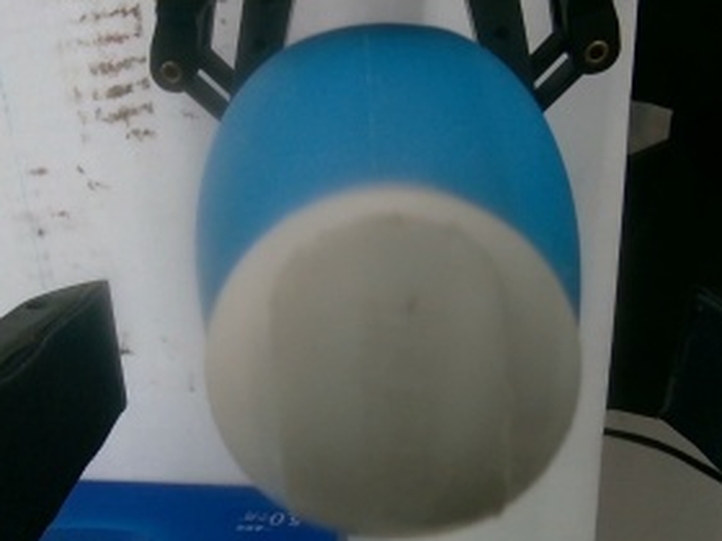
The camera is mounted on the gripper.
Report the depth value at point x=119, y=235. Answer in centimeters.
Roughly 28.6 centimeters.
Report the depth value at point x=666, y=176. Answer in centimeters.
Roughly 42.2 centimeters.
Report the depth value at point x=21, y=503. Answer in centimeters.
Roughly 6.6 centimeters.
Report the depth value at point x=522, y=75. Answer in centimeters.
Roughly 12.9 centimeters.
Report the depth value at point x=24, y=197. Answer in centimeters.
Roughly 28.4 centimeters.
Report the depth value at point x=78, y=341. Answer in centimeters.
Roughly 7.9 centimeters.
